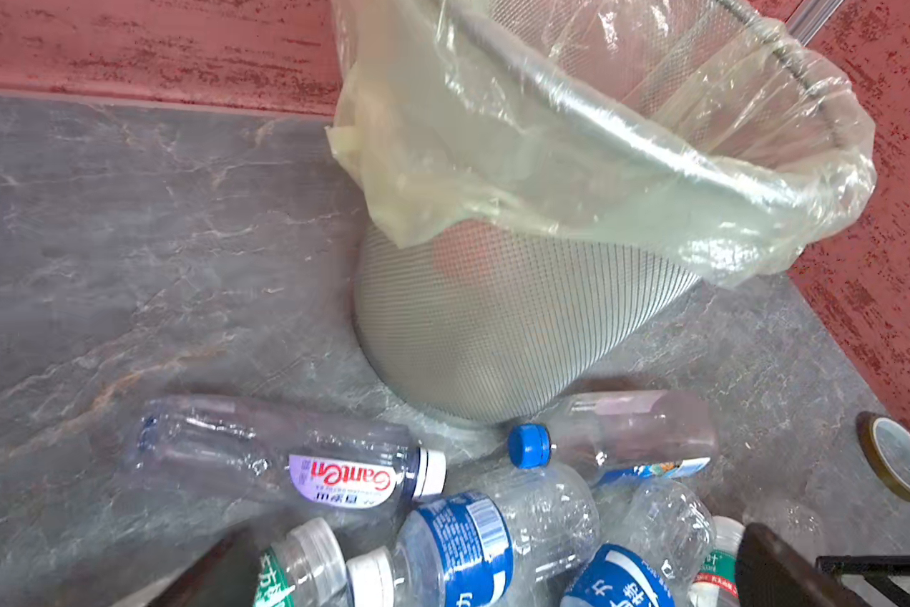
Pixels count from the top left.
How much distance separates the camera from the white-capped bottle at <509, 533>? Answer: 29.9 cm
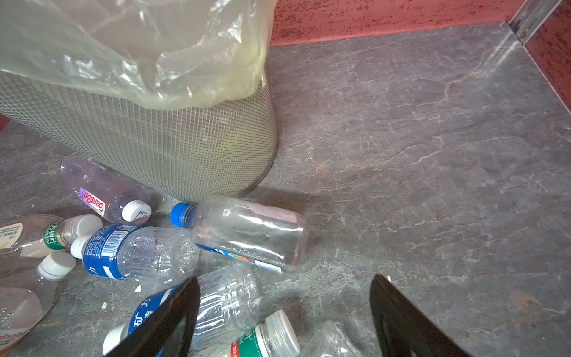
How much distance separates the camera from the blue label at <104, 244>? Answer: 24.0 cm
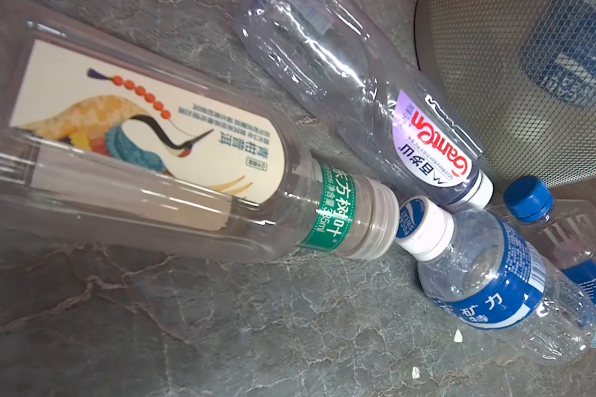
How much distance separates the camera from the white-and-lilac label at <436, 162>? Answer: 20.9 cm
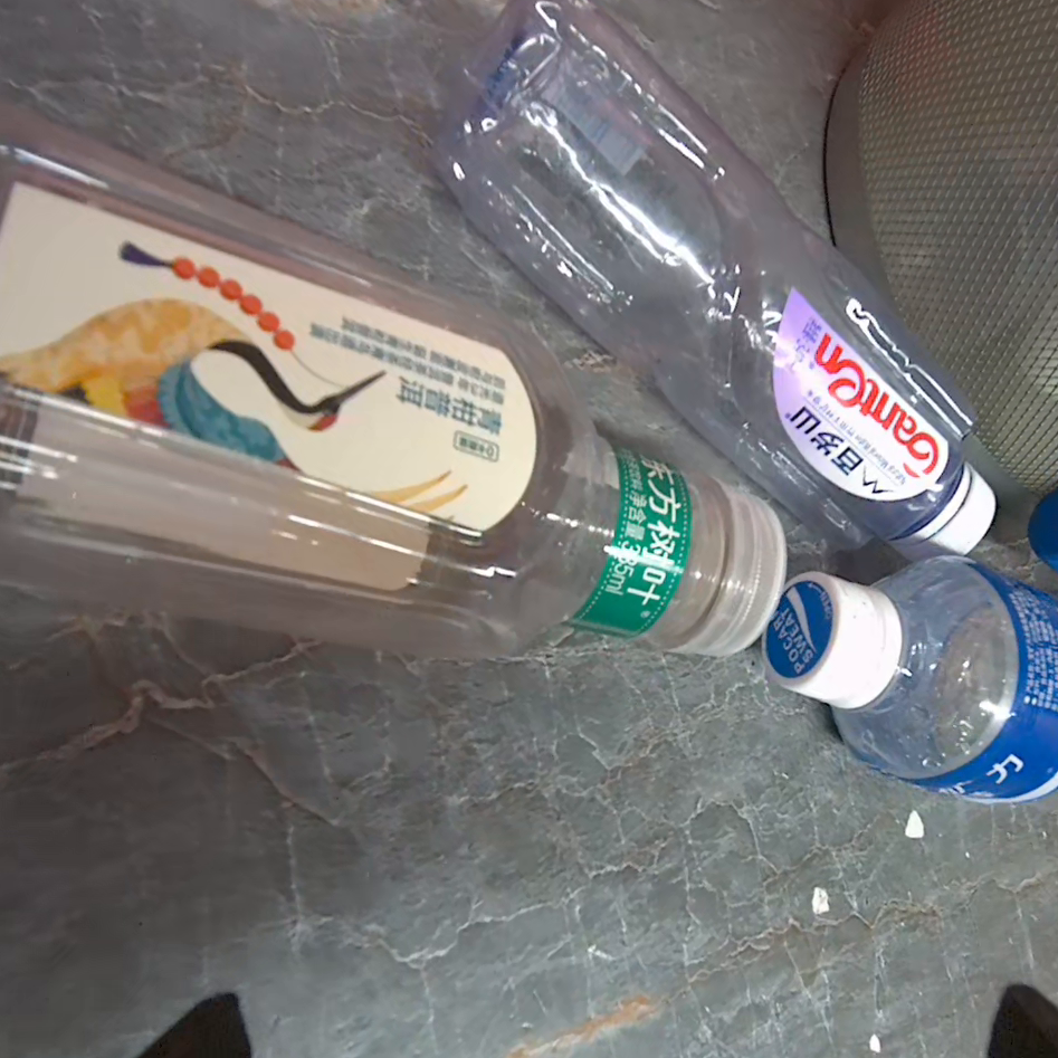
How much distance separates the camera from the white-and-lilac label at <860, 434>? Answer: 19.9 cm
